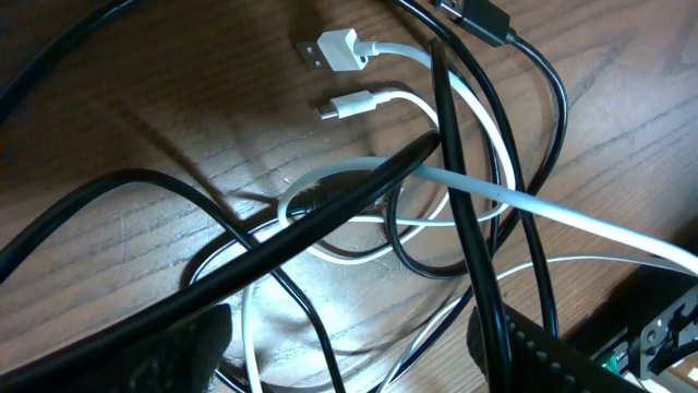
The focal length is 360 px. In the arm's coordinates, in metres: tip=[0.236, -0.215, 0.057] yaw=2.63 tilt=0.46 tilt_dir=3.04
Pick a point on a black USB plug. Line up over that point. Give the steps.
Black USB plug: pixel (481, 18)
Where the gripper would land: (284, 235)
Gap right in the image ≈ 0.085 m
Gap up in the image ≈ 0.091 m
Image right, in the arm's axes = (cos(yaw), sin(yaw)) = (cos(2.63), sin(2.63)) = (-0.872, 0.490)
Image up, in the arm's axes = (-sin(yaw), cos(yaw)) = (-0.490, -0.872)
Move = gap right * image right + gap up * image up = 0.085 * (-0.872, 0.490) + 0.091 * (-0.490, -0.872) = (-0.119, -0.038) m
New position = tip + move = (0.236, -0.215) + (-0.119, -0.038) = (0.117, -0.253) m
Length of the move = sqrt((-0.119)^2 + (-0.038)^2) = 0.125 m
Lined up to begin with (within 0.02 m)? 0.125 >= 0.02, so no
